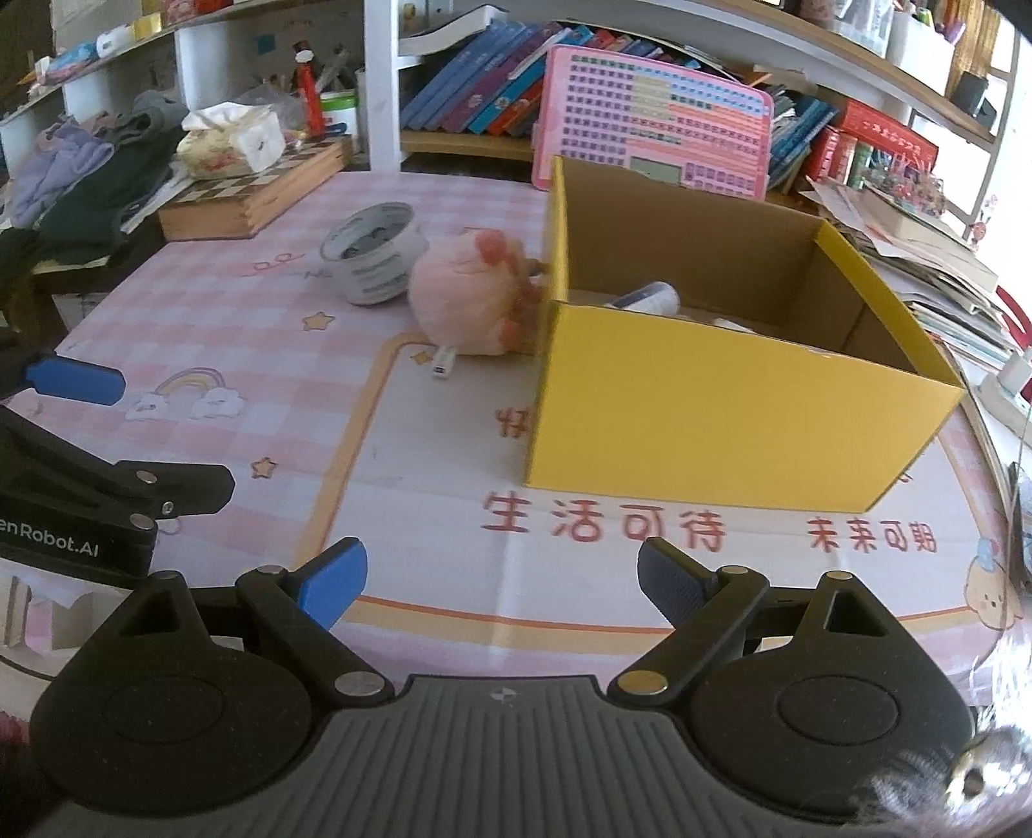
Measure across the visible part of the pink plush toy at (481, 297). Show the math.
True span ~ 8.4 cm
Edges: (461, 233), (499, 355)
Span in the image = sqrt((499 - 461)**2 + (355 - 233)**2) = 128 px
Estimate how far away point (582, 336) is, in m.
0.183
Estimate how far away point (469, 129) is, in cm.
63.0
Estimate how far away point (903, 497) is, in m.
0.270
